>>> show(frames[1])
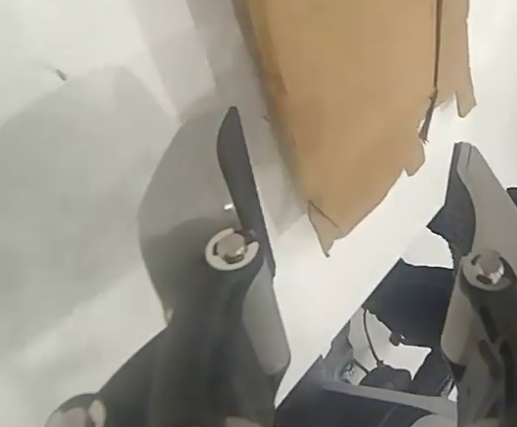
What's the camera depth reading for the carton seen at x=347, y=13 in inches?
5.2
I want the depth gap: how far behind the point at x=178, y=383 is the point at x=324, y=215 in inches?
4.0
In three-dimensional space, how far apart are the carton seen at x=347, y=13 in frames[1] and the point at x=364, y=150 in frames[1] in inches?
2.3
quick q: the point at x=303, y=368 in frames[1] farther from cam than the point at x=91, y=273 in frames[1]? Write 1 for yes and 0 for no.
1
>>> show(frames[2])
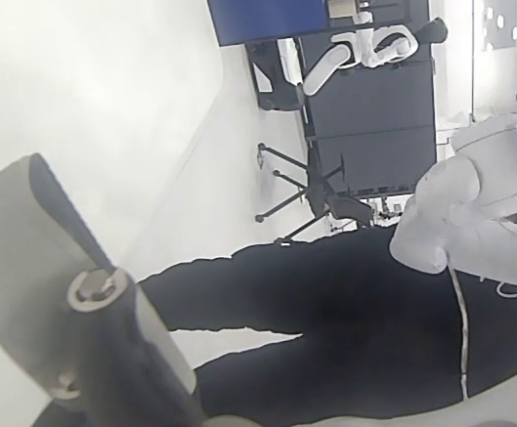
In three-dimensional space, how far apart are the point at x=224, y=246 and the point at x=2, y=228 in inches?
99.5
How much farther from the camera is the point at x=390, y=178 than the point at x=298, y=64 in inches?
50.0
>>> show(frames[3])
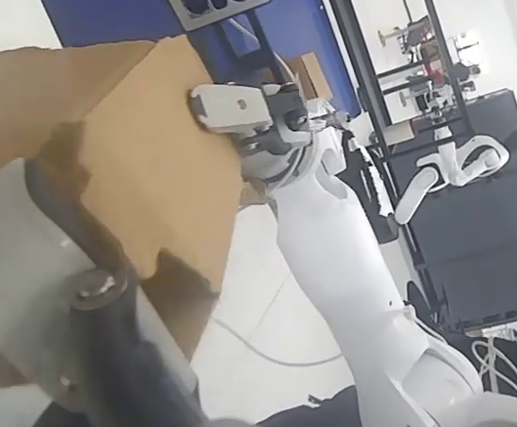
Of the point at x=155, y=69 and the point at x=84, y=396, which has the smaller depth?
point at x=84, y=396
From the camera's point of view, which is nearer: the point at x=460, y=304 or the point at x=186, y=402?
point at x=186, y=402
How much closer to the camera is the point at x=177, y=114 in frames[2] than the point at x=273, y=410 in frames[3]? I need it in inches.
58.9
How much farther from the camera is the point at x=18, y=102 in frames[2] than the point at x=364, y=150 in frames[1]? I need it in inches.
5.1
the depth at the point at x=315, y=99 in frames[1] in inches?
5.6
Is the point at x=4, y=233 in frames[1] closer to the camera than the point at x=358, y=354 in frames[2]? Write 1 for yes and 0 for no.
1
